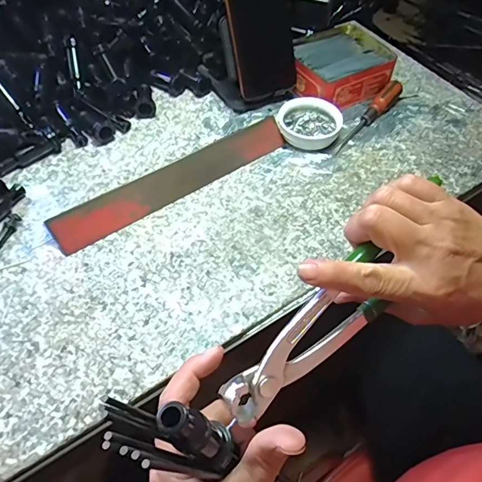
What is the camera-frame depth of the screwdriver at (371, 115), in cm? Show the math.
Opposite edges: (402, 84), (333, 152)
Actual span across the line of sight ≈ 11.7 cm
Apparent span = √((402 − 333)² + (152 − 84)²) = 97 px
Focal length ≈ 440 px
Depth = focal length × actual span ÷ apparent span = 440 × 11.7 ÷ 97 = 53.1 cm
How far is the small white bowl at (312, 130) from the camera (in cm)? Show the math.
Opposite edges: (274, 119), (343, 119)
Actual span across the line of sight ≈ 7.9 cm
Apparent span = 343 − 274 = 69 px
Depth = focal length × actual span ÷ apparent span = 440 × 7.9 ÷ 69 = 50.4 cm
